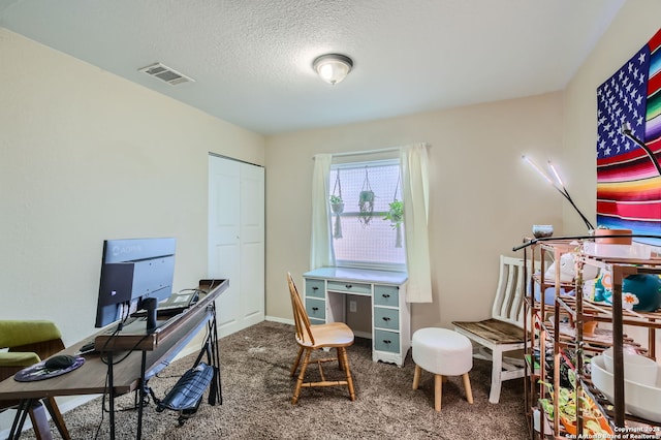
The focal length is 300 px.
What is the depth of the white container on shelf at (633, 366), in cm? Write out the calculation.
Edges: (603, 352), (656, 378)
Real span ≈ 18.5 cm
Span in pixels = sqrt((656 - 603)^2 + (378 - 352)^2) = 59 px
Distance = focal length * real span / span in pixels = 300 * 18.5 / 59 = 94.1 cm
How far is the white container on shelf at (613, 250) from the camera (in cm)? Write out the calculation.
Edges: (583, 249), (651, 251)
Real span ≈ 21.9 cm
Span in pixels = sqrt((651 - 583)^2 + (251 - 249)^2) = 68 px
Distance = focal length * real span / span in pixels = 300 * 21.9 / 68 = 96.6 cm
